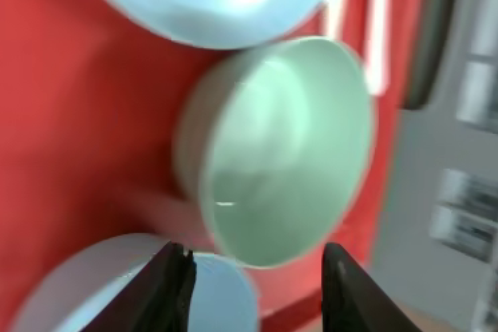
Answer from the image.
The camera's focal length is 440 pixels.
| forward gap from the gripper tips along the gripper's axis to the green bowl near <284, 151> | 15.3 centimeters. |
| lateral move to align with the green bowl near <284, 151> | 1.6 centimeters right. |
